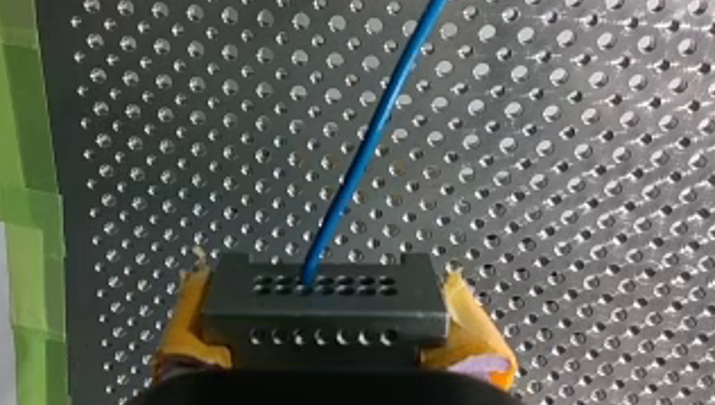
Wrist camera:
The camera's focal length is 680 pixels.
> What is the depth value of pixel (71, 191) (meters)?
0.425 m.
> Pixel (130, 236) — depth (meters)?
0.434 m.
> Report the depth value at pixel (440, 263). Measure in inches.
16.6 in.
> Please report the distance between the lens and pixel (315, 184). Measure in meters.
0.408 m.
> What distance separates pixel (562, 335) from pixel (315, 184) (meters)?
0.180 m.
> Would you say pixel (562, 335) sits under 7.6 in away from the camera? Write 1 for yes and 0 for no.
0
